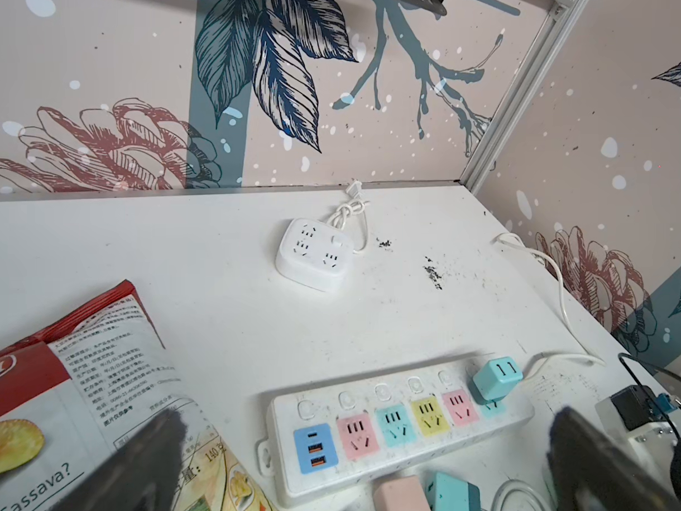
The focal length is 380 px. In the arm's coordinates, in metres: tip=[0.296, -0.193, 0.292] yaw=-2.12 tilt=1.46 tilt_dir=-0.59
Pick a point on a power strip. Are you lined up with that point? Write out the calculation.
Power strip: at (349, 431)
Spot straight below the gripper: below the image
Error right in the image ≈ 0.075 m
Error up in the image ≈ 0.135 m
Image right, in the arm's axes = (cos(yaw), sin(yaw)) = (cos(-2.12), sin(-2.12)) = (-0.522, -0.853)
Image up, in the arm's axes = (-sin(yaw), cos(yaw)) = (0.853, -0.522)
Move = error right × image right + error up × image up = 0.075 × (-0.522, -0.853) + 0.135 × (0.853, -0.522) = (0.076, -0.134) m
New position = tip + move = (0.296, -0.193) + (0.076, -0.134) = (0.372, -0.327) m
Length of the move = √(0.076² + (-0.134)²) = 0.154 m
Lined up (within 0.02 m)? 0.154 ≥ 0.02, so no
